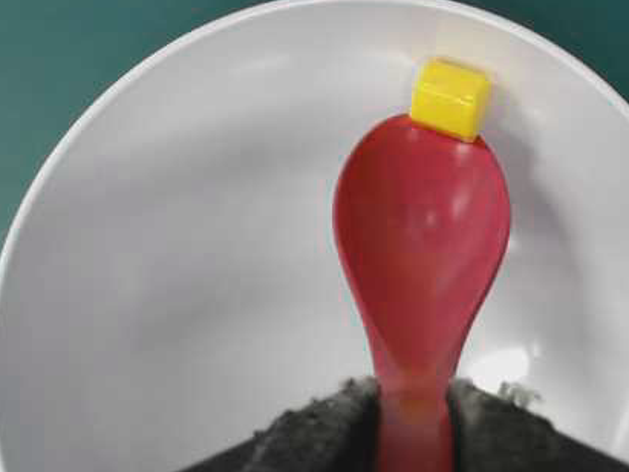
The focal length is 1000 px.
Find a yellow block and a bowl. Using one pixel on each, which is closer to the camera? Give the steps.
Yellow block: at (449, 98), depth ~ 19.7 cm
Bowl: at (178, 290), depth ~ 24.1 cm
Depths: 19.7 < 24.1
Closer to the camera: yellow block
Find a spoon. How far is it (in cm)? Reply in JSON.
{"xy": [417, 242], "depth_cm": 19.0}
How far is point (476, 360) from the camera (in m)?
0.251
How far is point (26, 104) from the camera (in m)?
0.281
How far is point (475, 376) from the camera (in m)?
0.250
